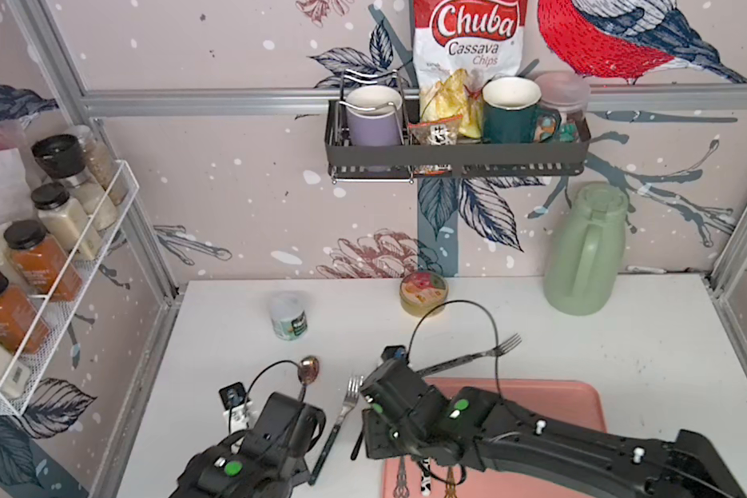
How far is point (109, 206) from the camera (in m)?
0.864
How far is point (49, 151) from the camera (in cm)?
80.0
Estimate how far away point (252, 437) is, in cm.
61.6
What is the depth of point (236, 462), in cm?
55.8
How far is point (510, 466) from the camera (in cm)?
59.0
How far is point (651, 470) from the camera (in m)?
0.503
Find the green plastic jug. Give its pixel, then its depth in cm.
(582, 268), 103.1 cm
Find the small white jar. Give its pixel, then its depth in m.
(289, 311), 1.112 m
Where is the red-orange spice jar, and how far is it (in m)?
(42, 264), 0.722 m
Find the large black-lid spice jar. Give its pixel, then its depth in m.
(61, 156), 0.796 m
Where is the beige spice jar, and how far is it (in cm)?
(60, 217), 77.0 cm
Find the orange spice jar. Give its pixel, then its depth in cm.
(13, 319), 67.5 cm
